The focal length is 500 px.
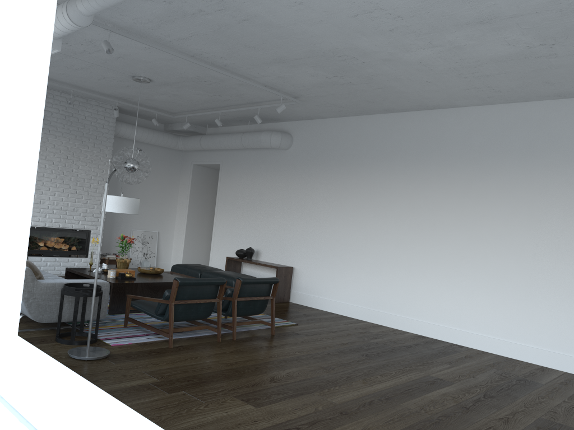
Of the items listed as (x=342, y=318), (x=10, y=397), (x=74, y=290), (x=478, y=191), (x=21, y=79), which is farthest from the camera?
(x=342, y=318)

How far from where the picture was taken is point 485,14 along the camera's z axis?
13.3 feet

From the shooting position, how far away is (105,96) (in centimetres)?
864

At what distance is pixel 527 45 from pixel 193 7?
3071 millimetres

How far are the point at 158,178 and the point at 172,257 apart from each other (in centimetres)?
182

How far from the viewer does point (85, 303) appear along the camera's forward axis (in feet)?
16.5

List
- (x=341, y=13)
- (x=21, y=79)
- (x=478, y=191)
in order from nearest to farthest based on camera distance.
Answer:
(x=21, y=79), (x=341, y=13), (x=478, y=191)

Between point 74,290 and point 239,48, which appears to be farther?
point 239,48

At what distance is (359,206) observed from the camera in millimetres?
7895

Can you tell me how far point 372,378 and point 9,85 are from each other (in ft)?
12.4

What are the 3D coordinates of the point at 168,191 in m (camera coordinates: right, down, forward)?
(-2.63, -0.52, 11.05)

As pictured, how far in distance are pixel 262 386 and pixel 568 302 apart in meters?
3.90

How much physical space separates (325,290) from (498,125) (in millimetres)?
3650

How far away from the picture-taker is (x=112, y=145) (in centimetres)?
939

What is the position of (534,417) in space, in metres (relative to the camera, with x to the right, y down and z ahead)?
(2.02, 1.66, 4.06)

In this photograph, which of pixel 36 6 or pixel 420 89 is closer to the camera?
pixel 36 6

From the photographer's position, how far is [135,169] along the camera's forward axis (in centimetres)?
697

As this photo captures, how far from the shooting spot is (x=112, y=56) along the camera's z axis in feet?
20.7

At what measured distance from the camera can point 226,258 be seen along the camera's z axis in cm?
931

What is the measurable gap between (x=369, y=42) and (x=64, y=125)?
606 centimetres

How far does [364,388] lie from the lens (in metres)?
4.34

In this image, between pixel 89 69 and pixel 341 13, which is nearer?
pixel 341 13

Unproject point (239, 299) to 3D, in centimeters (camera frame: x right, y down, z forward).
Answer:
(-54, 96, 565)
